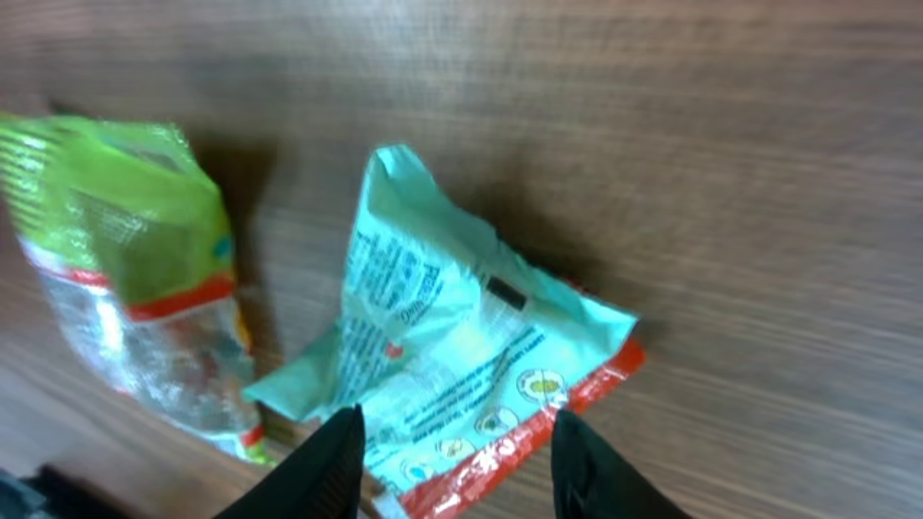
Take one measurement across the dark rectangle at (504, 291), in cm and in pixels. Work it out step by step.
True size ≈ 1.0 cm
Edge pixels: (489, 281), (524, 305)
Apparent size = √((524 - 489)² + (305 - 281)²) = 42 px
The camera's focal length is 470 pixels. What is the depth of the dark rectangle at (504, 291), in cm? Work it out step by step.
Depth = focal length × true size / apparent size = 470 × 1.0 / 42 = 11.2 cm
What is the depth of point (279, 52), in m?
0.153
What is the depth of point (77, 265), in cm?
19.6
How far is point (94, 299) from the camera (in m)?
0.202
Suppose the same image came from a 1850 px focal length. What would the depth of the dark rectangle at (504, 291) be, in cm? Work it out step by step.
Depth = focal length × true size / apparent size = 1850 × 1.0 / 42 = 44.0 cm
